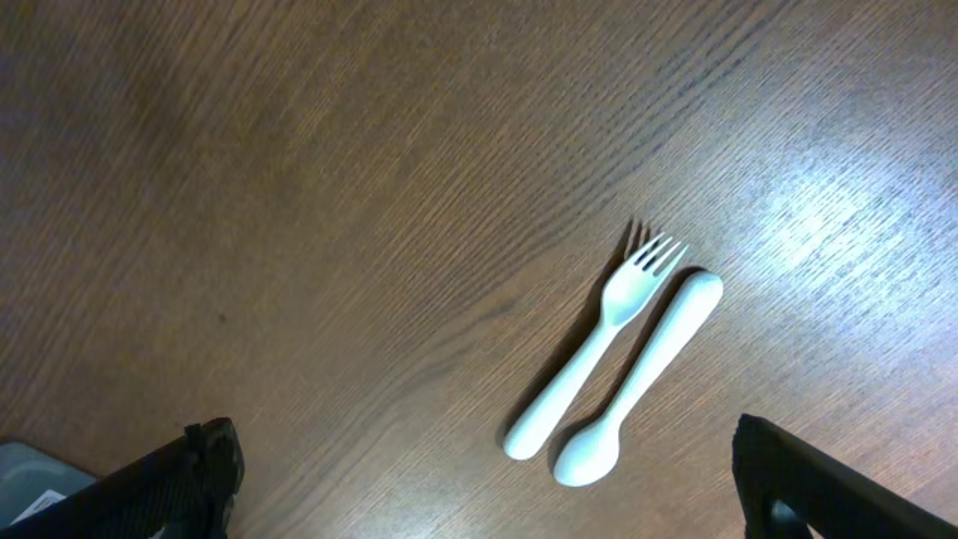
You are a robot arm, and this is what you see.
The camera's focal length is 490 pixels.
1. How much further along its pointing direction must the tool tip go to reach the level of the white spoon?
154 mm.
2. Please say if the white fork is on the left or right of the tool.
Right.
3. For the next grasp on the white spoon, shift left or shift right?
Right.
4. Advance the TCP 300 mm along its approach direction: would it remain short of the white fork? Answer yes or no.
No.
